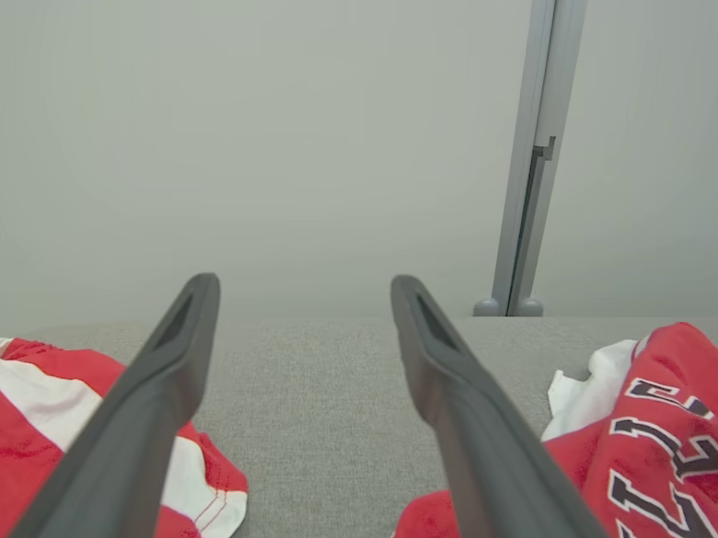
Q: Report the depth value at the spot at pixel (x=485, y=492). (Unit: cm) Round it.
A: 6
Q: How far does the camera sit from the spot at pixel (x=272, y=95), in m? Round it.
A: 0.62
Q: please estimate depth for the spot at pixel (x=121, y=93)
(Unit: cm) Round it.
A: 61
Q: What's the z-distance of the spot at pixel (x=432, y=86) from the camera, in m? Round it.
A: 0.63
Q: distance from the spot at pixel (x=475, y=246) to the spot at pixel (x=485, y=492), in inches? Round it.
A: 27
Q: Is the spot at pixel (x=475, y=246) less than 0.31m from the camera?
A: no
